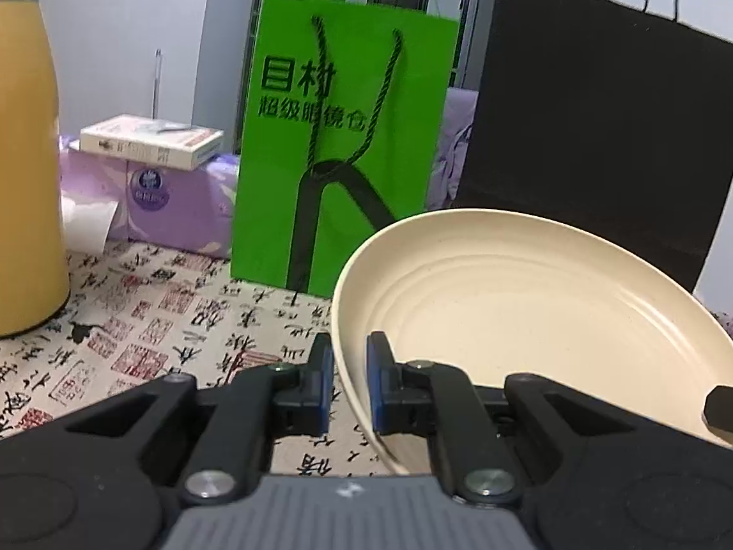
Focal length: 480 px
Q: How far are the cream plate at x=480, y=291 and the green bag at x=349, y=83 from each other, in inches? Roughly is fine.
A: approx 10 inches
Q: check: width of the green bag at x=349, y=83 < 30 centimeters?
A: Yes
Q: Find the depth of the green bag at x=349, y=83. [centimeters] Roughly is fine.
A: I'd say 40 centimeters.
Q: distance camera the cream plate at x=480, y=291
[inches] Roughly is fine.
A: Its depth is about 9 inches.
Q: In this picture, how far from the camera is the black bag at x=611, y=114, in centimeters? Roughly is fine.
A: Somewhere near 36 centimeters.
